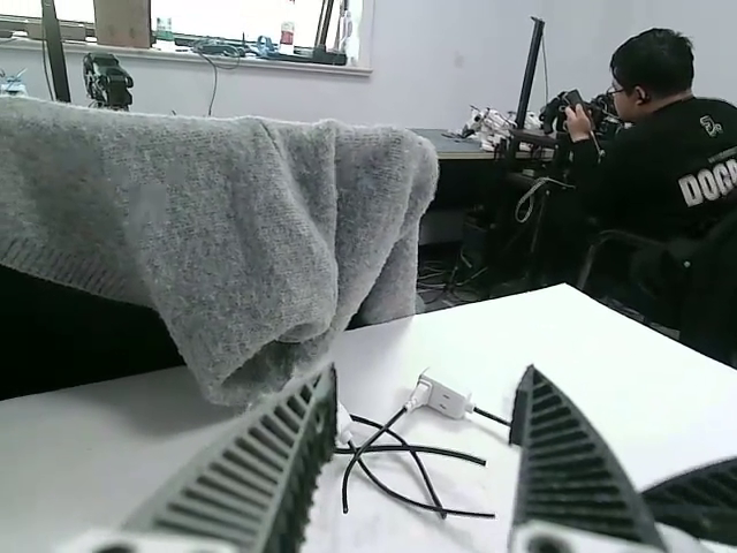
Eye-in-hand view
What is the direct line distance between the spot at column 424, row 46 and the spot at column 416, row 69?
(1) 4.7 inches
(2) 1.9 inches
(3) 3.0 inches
1

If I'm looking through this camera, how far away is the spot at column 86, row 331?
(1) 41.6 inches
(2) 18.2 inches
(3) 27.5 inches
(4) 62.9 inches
2

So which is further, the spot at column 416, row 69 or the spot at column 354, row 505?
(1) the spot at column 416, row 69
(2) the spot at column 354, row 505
1

